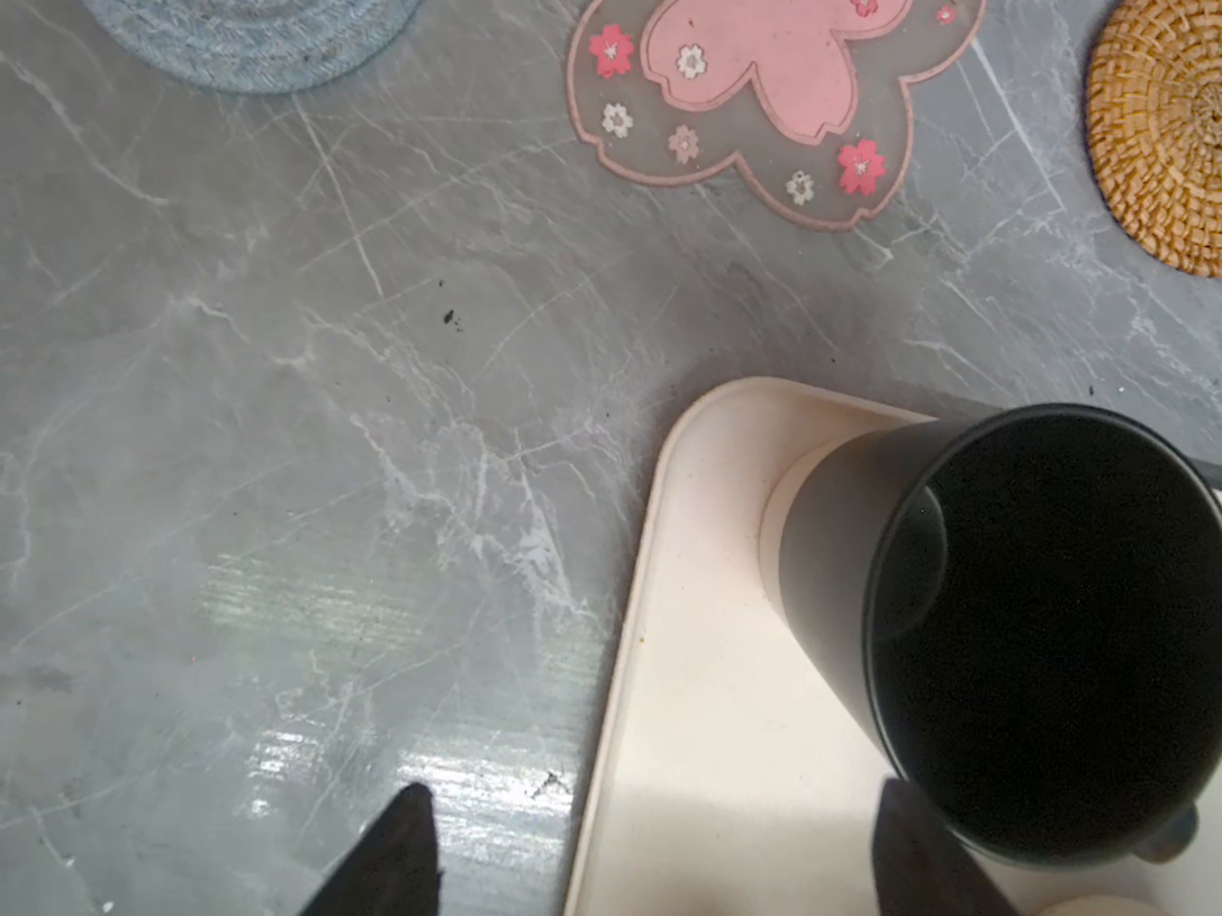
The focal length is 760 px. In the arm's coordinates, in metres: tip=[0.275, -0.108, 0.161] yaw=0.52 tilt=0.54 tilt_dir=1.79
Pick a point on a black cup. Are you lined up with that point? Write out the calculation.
Black cup: pixel (1053, 623)
Spot straight below the gripper: (567, 591)
Gap right in the picture ≈ 0.131 m
Gap up in the picture ≈ -0.004 m
Picture right, in the arm's axes = (cos(yaw), sin(yaw)) = (cos(0.52), sin(0.52)) = (0.868, 0.497)
Picture up, in the arm's axes = (-sin(yaw), cos(yaw)) = (-0.497, 0.868)
Move = gap right × picture right + gap up × picture up = 0.131 × (0.868, 0.497) + (-0.004) × (-0.497, 0.868) = (0.116, 0.062) m
New position = tip + move = (0.275, -0.108) + (0.116, 0.062) = (0.391, -0.046) m
Length of the move = √(0.116² + 0.062²) = 0.132 m
Lined up (within 0.02 m)? 0.132 ≥ 0.02, so no
